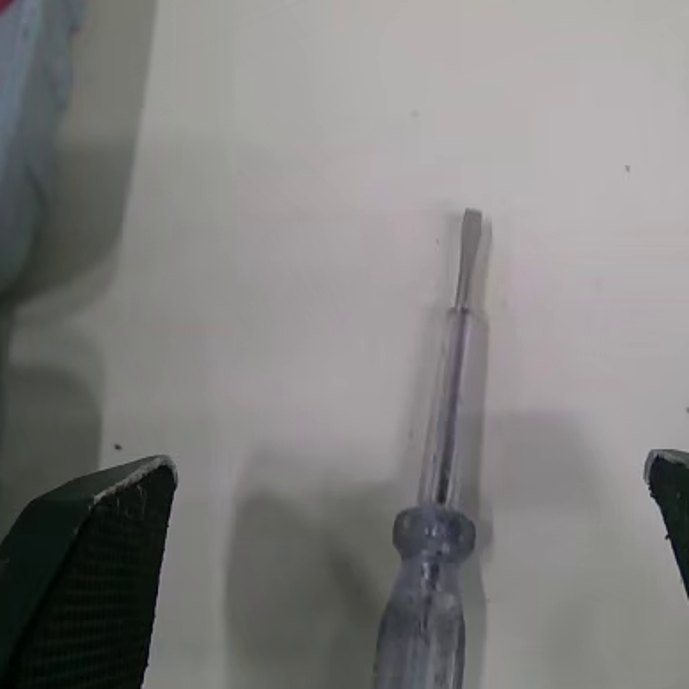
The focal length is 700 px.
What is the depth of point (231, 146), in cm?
14.0
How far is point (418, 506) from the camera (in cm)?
11.1
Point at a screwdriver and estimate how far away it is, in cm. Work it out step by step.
Pixel: (418, 665)
Edges: (393, 526), (475, 533)
Span in pixels = sqrt((475 - 393)^2 + (533 - 526)^2) = 82 px
Actual span: about 1.3 cm
Depth = focal length * actual span / span in pixels = 700 * 1.3 / 82 = 11.1 cm
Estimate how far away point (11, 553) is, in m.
0.067
